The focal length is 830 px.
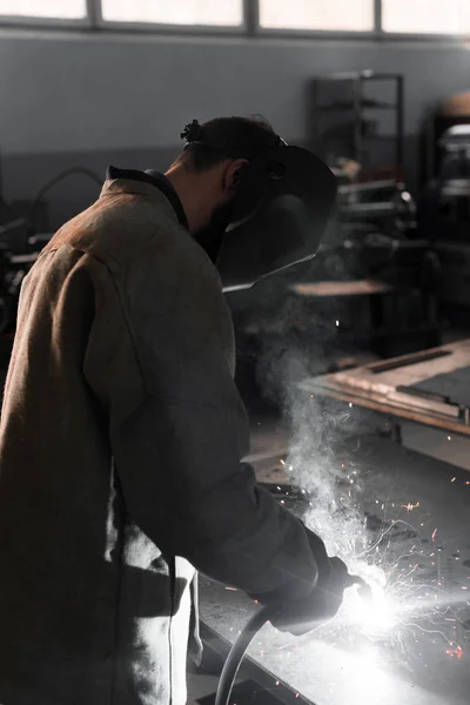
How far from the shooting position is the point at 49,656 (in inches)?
44.0

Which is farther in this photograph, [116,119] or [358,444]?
[116,119]

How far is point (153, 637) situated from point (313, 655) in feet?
1.52

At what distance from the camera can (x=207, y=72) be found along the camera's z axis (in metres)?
6.47

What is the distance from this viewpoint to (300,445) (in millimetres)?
2365

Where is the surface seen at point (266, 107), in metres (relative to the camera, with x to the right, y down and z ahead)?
(0.26, -2.02, 6.82)

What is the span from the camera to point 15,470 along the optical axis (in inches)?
43.4

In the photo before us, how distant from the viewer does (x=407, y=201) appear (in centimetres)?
604

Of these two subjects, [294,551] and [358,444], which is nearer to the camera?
[294,551]

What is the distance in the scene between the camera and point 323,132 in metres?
7.13

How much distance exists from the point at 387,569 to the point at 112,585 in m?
0.80

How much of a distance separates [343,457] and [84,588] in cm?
126

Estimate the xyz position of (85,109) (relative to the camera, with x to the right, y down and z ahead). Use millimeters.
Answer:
(-1068, -1730, 5898)

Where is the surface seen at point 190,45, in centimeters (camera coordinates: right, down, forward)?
(-34, -237, 638)

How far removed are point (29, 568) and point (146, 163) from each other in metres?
5.40

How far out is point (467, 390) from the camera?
91.4 inches

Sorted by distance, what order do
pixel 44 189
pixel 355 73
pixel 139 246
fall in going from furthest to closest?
pixel 355 73
pixel 44 189
pixel 139 246

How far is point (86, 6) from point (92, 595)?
18.4 feet

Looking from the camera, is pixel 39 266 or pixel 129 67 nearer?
pixel 39 266

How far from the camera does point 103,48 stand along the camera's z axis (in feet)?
19.5

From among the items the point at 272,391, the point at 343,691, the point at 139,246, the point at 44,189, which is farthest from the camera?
the point at 44,189

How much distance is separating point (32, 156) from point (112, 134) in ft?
2.11

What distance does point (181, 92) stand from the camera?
6355 millimetres
